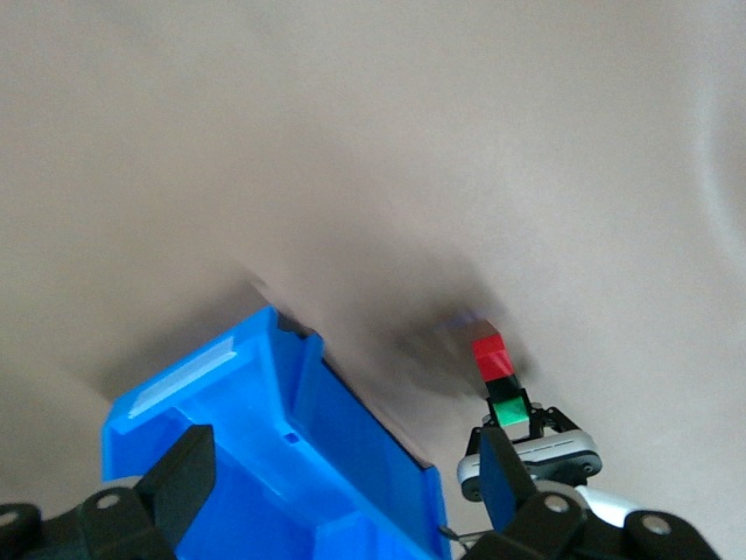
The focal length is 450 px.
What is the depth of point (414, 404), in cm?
55.5
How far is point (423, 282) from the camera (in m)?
0.478
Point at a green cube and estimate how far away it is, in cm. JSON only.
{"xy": [509, 410], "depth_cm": 46.1}
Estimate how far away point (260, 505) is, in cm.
59.1
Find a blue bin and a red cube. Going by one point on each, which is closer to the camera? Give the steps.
Blue bin: at (269, 355), depth: about 39.9 cm
Red cube: at (491, 355), depth: about 46.8 cm
Compare the depths: 39.9 < 46.8
Closer to the camera: blue bin
